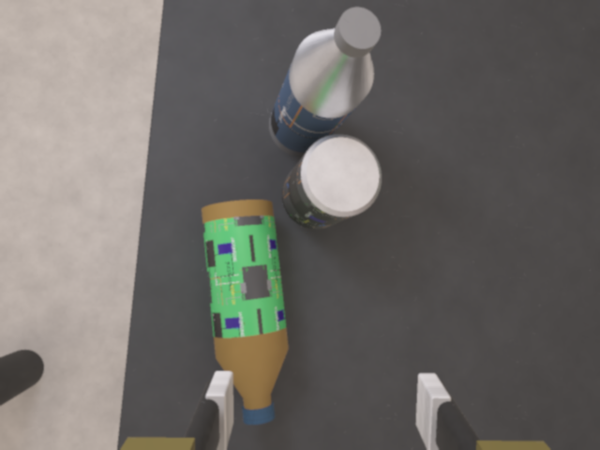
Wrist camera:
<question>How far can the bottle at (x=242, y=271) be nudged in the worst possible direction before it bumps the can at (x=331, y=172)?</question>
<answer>0.017 meters</answer>
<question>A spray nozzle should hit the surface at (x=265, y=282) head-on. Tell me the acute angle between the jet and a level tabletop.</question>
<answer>62°</answer>
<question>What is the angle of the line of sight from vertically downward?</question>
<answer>14°</answer>
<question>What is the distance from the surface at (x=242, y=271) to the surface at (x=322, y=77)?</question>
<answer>0.180 meters</answer>
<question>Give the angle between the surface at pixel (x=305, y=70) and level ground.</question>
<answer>63°</answer>
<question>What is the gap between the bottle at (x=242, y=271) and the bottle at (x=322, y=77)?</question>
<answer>0.066 meters</answer>
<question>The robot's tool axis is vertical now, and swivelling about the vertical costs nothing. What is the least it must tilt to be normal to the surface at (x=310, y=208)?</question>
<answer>90°</answer>
